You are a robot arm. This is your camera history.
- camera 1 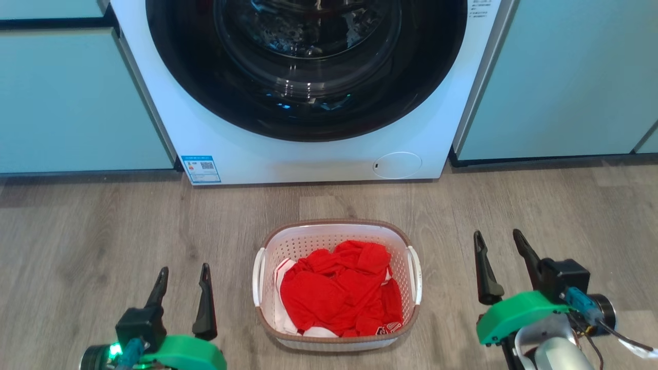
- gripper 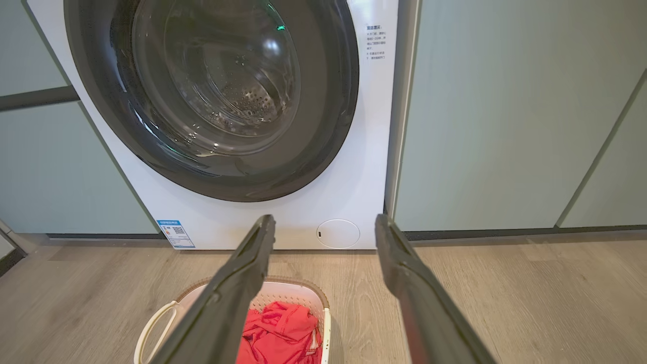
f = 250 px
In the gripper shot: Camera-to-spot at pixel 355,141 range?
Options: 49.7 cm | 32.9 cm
49.7 cm

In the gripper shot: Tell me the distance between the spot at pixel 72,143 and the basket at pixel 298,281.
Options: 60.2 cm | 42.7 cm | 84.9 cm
60.2 cm

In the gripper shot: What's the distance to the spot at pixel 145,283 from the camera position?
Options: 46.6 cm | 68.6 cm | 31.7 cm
68.6 cm

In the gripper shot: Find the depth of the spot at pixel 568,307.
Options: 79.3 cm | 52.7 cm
52.7 cm

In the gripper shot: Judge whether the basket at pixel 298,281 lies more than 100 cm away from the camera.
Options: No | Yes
No

